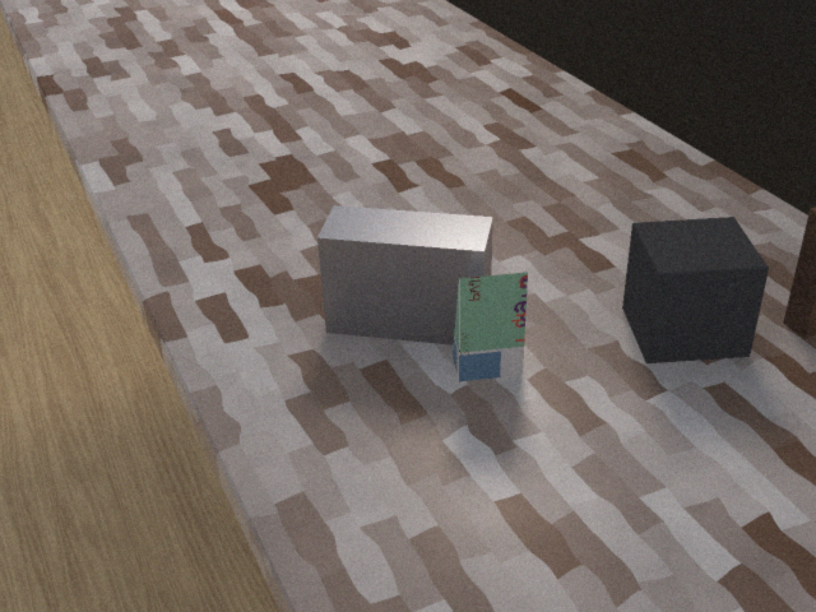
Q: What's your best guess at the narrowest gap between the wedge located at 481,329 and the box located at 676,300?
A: 8.2 centimetres.
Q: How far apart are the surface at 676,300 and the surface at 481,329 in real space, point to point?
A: 12.4 centimetres.
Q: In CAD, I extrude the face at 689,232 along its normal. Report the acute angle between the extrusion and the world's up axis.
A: 0 deg.
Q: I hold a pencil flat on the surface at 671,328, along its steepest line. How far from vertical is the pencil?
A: 0 deg.
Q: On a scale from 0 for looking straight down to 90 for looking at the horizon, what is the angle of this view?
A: 55 deg.
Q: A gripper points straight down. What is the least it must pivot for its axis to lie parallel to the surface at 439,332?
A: 0 deg.
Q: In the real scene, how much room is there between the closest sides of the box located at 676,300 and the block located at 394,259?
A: 9.3 centimetres.
